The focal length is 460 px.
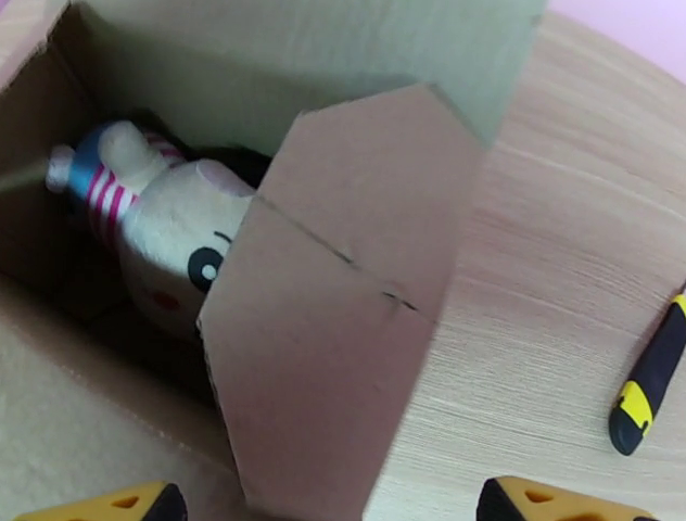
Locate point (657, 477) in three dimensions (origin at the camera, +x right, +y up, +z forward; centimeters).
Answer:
(26.4, -17.4, 26.9)

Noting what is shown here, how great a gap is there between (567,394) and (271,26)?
0.970ft

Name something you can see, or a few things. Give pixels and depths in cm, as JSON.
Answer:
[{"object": "utility knife", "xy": [656, 368], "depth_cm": 27.8}, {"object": "plush toy", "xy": [175, 238], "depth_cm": 19.4}]

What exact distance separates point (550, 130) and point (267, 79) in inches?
10.61

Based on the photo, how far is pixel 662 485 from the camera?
0.267 m

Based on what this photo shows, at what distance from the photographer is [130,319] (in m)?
0.286

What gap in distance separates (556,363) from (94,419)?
292mm

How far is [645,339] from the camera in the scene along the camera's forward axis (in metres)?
0.302

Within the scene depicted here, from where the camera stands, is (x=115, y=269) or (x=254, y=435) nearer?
(x=254, y=435)

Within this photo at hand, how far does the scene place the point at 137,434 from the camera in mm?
113

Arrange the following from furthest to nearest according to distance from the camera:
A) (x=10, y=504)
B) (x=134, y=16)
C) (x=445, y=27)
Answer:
(x=134, y=16) → (x=445, y=27) → (x=10, y=504)

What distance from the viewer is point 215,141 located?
0.765 feet

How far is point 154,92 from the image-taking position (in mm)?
215

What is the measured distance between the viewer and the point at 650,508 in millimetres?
261

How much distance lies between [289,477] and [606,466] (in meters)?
0.288

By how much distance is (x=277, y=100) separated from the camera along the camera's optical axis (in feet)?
0.630

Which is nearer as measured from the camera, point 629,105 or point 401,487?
point 401,487

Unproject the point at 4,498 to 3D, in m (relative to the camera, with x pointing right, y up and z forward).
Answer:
(-0.106, -0.074, 0.096)
